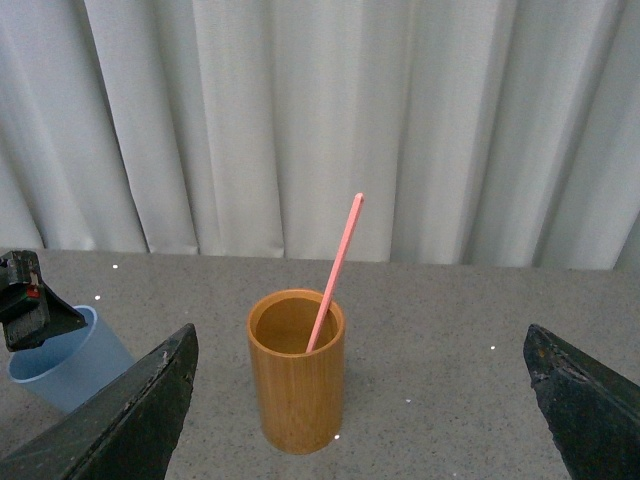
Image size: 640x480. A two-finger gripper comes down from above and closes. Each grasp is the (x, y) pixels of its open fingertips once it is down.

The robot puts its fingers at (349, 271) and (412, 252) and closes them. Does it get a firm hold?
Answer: No

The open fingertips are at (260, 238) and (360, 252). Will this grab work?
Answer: No

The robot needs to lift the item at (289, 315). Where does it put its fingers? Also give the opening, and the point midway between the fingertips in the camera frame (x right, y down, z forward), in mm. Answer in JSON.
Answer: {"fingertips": [[243, 336], [348, 350]], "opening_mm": 90, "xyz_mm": [-21, 82, 331]}

